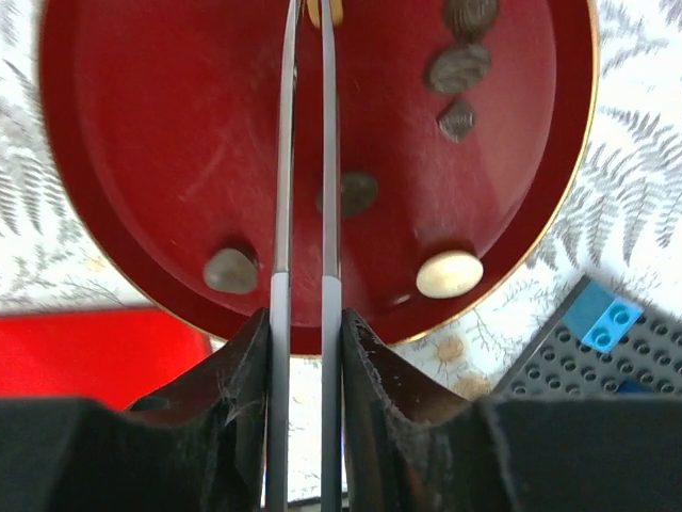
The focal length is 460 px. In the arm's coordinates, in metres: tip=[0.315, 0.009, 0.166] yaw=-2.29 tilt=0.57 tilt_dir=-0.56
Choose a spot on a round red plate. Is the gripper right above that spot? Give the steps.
Round red plate: at (161, 68)
Spot straight below the gripper: (332, 214)
Offset right in the picture ≈ -0.101 m
Offset up in the picture ≈ 0.088 m
Picture right, in the arm's axes = (cos(yaw), sin(yaw)) = (cos(-2.29), sin(-2.29)) = (-0.659, -0.752)
Picture up, in the arm's axes = (-sin(yaw), cos(yaw)) = (0.752, -0.659)
Move = offset right · picture right + offset up · picture up = -0.101 · (-0.659, -0.752) + 0.088 · (0.752, -0.659) = (0.133, 0.018) m
Target = tip + move = (0.315, 0.009) + (0.133, 0.018) = (0.448, 0.027) m
Length of the move = √(0.133² + 0.018²) = 0.134 m
Lined up (within 0.02 m)? 0.134 ≥ 0.02, so no
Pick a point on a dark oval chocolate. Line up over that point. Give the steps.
Dark oval chocolate: at (458, 68)
Spot straight below the gripper: (332, 214)
Offset right in the picture ≈ 0.067 m
Offset up in the picture ≈ 0.084 m
Picture right, in the arm's axes = (cos(yaw), sin(yaw)) = (cos(-2.29), sin(-2.29)) = (-0.659, -0.752)
Picture up, in the arm's axes = (-sin(yaw), cos(yaw)) = (0.752, -0.659)
Move = offset right · picture right + offset up · picture up = 0.067 · (-0.659, -0.752) + 0.084 · (0.752, -0.659) = (0.019, -0.106) m
Target = tip + move = (0.315, 0.009) + (0.019, -0.106) = (0.334, -0.097) m
Length of the move = √(0.019² + (-0.106)²) = 0.108 m
Lined up to begin with (within 0.02 m)? 0.108 ≥ 0.02, so no
